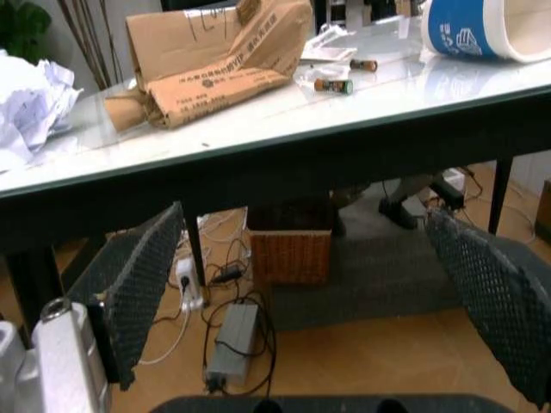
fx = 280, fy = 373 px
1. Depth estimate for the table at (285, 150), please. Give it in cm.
roughly 21.2 centimetres
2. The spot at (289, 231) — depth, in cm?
roughly 101.5 centimetres
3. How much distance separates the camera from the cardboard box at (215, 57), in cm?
roughly 33.9 centimetres
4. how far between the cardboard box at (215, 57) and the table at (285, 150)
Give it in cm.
roughly 18.2 centimetres
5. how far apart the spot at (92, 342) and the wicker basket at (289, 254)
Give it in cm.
roughly 100.3 centimetres
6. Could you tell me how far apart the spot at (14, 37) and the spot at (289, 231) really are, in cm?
roughly 240.8 centimetres
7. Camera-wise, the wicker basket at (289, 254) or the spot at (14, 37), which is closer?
the wicker basket at (289, 254)
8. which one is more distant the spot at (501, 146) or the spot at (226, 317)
the spot at (226, 317)
